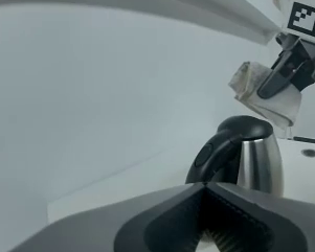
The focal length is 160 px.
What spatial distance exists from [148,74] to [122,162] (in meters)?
0.323

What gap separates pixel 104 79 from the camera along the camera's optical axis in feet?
1.622

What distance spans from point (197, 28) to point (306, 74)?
1.975 ft

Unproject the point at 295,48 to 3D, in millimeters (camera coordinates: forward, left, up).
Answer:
(171, -217, 127)

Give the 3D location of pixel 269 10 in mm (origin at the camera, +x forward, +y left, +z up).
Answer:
(778, -774, 875)

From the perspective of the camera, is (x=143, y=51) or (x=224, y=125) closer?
(x=224, y=125)

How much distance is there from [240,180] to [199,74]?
23.89 inches

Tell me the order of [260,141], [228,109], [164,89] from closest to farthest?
[260,141]
[164,89]
[228,109]

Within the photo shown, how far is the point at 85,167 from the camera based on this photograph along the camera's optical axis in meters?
0.504

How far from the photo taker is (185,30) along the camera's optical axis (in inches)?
24.42

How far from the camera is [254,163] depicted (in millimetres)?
194

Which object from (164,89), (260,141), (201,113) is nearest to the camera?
(260,141)

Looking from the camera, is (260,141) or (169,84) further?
(169,84)

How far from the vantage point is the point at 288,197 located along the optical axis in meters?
0.270

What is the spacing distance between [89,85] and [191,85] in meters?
0.420

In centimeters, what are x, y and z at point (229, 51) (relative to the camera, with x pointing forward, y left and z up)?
(81.4, -41.6, 45.3)

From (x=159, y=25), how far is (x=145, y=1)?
107 millimetres

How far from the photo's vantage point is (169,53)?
23.77 inches

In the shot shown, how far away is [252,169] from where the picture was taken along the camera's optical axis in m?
0.196

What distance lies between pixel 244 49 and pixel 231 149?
1045 millimetres

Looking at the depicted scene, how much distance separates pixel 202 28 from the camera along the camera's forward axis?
66.9 cm

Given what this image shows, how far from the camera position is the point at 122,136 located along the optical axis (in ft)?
1.834

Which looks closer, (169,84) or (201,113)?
(169,84)
